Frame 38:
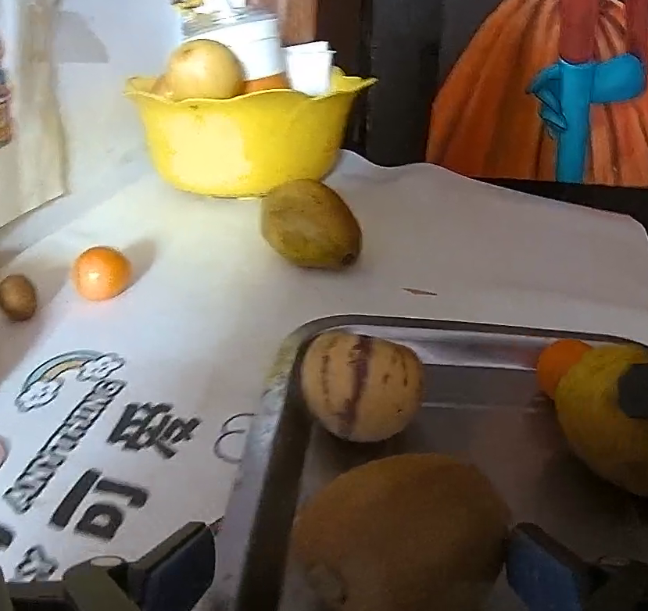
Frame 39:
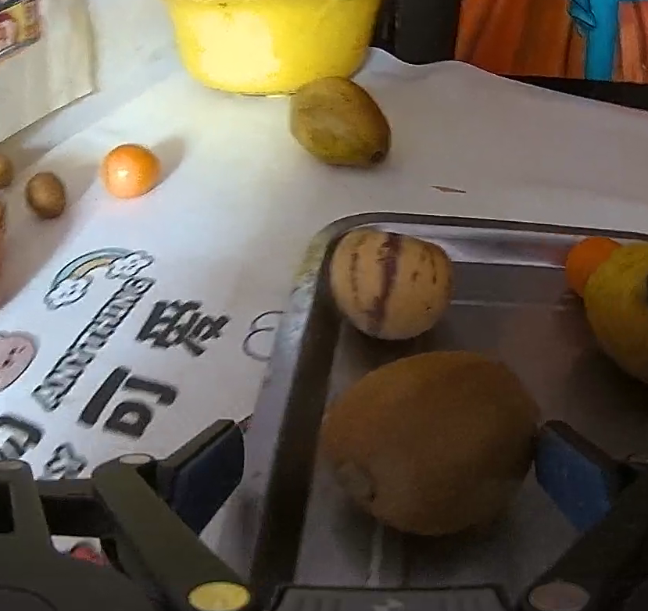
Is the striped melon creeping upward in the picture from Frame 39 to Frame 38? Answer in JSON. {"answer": "no"}
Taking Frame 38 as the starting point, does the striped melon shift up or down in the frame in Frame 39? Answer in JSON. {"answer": "up"}
